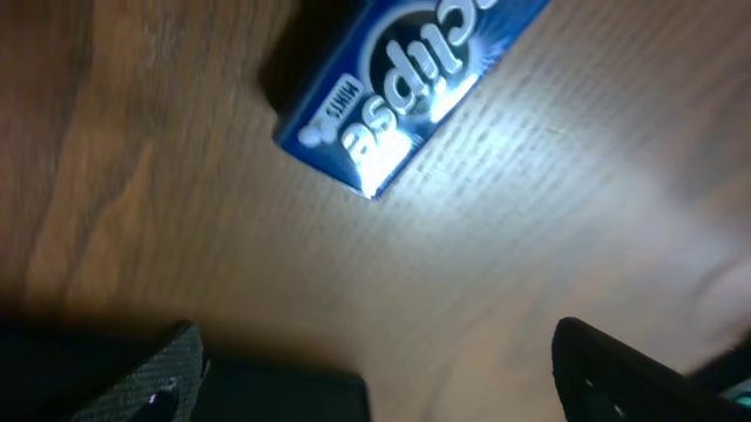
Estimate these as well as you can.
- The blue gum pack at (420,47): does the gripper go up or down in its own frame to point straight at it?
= up
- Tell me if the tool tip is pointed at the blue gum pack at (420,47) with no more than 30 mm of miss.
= no
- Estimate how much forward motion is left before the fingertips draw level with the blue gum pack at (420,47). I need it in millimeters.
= 30
